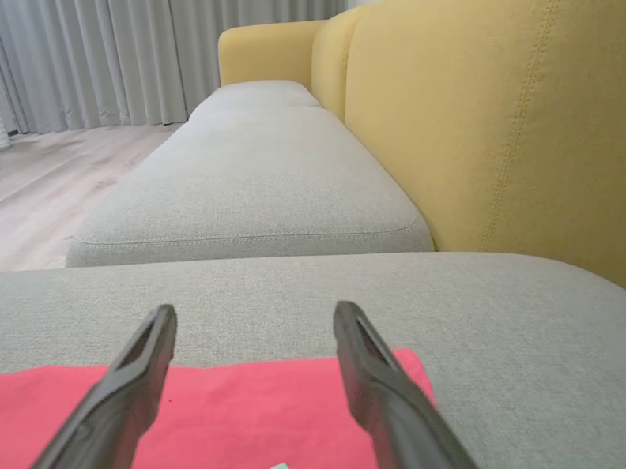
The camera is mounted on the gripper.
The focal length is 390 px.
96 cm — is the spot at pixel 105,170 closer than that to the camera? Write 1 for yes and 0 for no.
0
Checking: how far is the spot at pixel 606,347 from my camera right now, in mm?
roughly 291 mm
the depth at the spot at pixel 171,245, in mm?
roughly 525 mm
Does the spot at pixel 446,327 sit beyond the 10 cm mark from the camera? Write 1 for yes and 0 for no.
1
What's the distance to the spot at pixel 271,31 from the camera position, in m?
roughly 2.528 m
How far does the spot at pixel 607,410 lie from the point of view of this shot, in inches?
roughly 9.2 in
